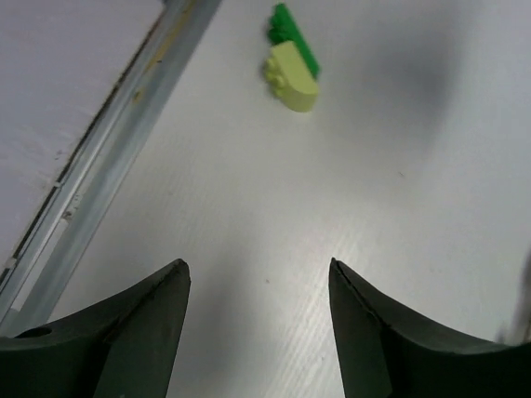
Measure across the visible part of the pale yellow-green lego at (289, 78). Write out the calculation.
Actual size ≈ 5.6 cm
Edges: (272, 46), (307, 111)
Apparent size = sqrt((307 - 272)^2 + (111 - 46)^2) = 74 px
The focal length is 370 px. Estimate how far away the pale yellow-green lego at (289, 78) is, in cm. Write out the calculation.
Depth = focal length * actual size / apparent size = 370 * 5.6 / 74 = 28.0 cm
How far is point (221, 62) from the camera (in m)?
0.31
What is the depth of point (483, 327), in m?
0.30
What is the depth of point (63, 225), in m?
0.28
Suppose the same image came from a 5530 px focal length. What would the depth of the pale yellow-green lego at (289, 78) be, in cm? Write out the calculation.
Depth = focal length * actual size / apparent size = 5530 * 5.6 / 74 = 418.5 cm
